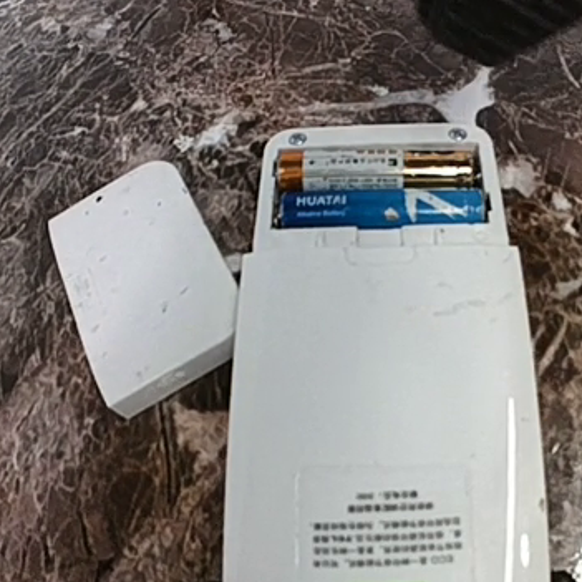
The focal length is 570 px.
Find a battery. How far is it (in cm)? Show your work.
Position in the image: (363, 209)
Edges: (281, 208), (485, 208)
Apparent span = 485 - 281 = 204 px
True span ~ 4.3 cm
Depth = focal length * true span / apparent span = 570 * 4.3 / 204 = 12.0 cm
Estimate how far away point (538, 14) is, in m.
0.08
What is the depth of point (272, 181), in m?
0.12
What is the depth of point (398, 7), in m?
0.16
